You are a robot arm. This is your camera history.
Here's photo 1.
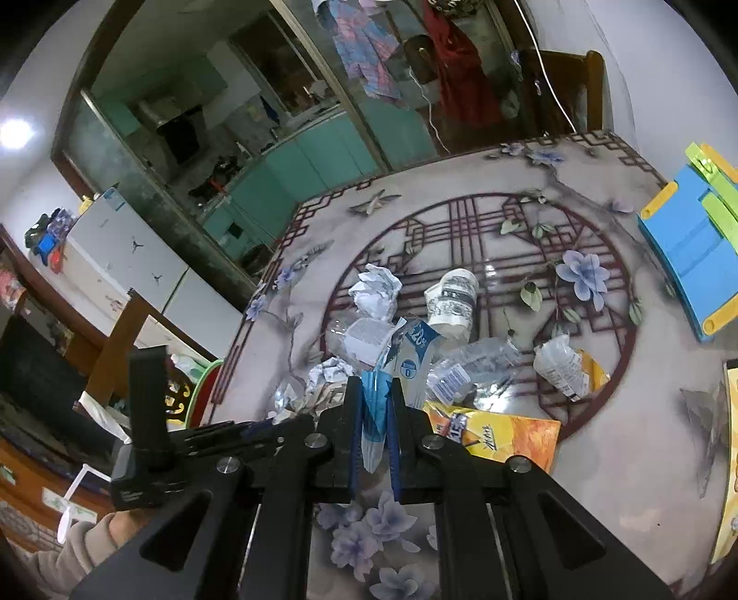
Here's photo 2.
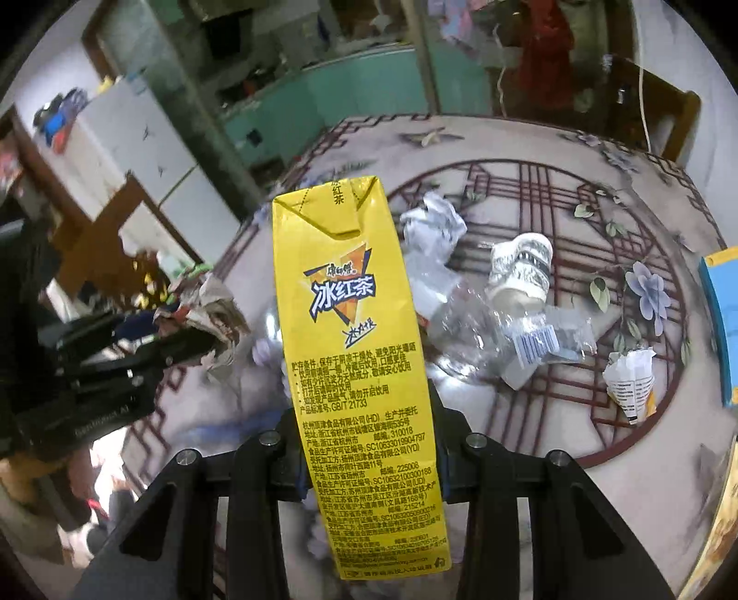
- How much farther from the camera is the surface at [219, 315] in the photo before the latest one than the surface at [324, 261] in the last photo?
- 178 centimeters.
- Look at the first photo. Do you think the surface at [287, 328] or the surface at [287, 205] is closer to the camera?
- The surface at [287, 328].
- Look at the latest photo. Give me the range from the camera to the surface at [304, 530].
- 19 centimeters.
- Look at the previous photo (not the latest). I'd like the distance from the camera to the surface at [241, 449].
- 17 centimeters.
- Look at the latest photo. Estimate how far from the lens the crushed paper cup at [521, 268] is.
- 21 centimeters.
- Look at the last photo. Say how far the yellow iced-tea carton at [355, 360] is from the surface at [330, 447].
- 3 centimeters.
